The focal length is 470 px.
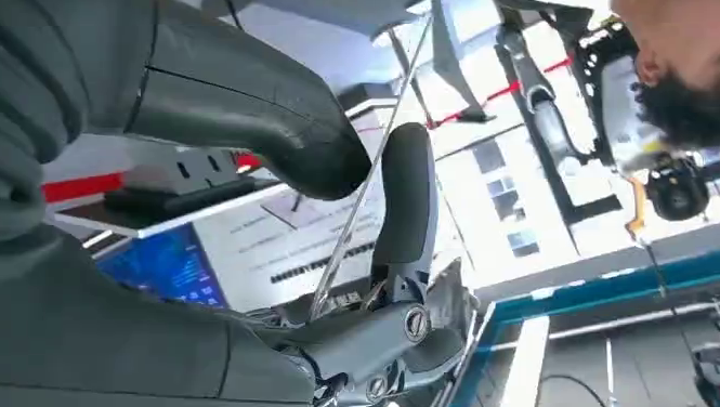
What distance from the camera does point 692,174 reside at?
5.172ft

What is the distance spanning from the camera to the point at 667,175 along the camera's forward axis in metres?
1.619

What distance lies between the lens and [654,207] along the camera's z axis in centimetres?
168.3

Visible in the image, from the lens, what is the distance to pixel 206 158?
4.071ft

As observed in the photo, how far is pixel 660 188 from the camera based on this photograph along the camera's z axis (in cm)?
164.7

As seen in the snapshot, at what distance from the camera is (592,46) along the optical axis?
5.386 ft

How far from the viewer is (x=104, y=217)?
1.101m

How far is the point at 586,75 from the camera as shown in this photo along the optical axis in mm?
1649
